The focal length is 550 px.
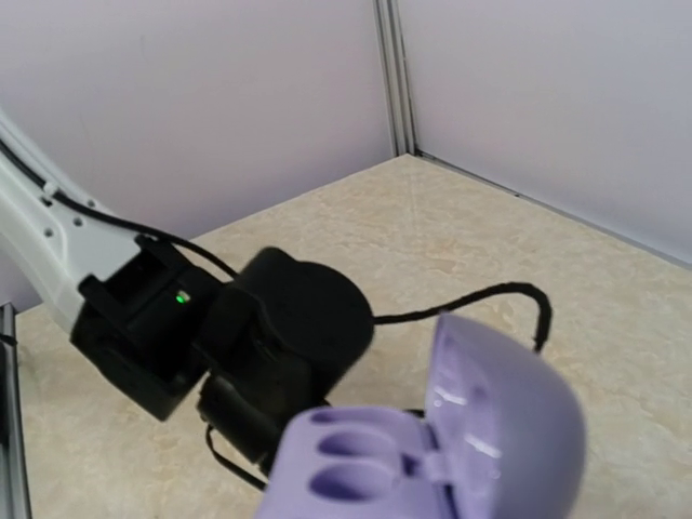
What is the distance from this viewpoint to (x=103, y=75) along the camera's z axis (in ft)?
2.37

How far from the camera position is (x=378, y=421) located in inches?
3.58

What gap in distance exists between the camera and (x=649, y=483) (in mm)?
364

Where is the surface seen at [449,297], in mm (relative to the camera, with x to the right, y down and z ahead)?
(121, 43, 606)

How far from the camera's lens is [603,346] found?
496mm

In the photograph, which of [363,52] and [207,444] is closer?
[207,444]

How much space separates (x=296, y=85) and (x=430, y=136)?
0.26 metres

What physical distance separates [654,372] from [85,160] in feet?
2.50

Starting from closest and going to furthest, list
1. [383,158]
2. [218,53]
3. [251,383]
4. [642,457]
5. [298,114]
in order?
[251,383]
[642,457]
[218,53]
[298,114]
[383,158]

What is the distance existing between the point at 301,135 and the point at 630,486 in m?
0.74

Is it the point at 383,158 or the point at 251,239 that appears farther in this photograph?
the point at 383,158

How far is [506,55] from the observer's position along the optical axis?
73.8cm

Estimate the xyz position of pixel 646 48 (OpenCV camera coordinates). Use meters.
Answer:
(0.341, -0.236, 0.546)

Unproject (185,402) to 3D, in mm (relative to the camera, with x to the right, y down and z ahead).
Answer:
(-155, 143, 530)

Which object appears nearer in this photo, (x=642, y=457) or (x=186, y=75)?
(x=642, y=457)

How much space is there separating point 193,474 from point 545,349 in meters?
0.34

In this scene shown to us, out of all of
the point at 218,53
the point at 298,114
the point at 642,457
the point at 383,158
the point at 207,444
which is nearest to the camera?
the point at 642,457

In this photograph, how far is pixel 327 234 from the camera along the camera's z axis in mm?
781

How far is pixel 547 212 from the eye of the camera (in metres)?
0.73

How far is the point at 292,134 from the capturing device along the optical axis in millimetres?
918

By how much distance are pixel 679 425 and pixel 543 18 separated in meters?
0.51

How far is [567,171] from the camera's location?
2.393 ft

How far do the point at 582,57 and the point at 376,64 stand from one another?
41.5 centimetres
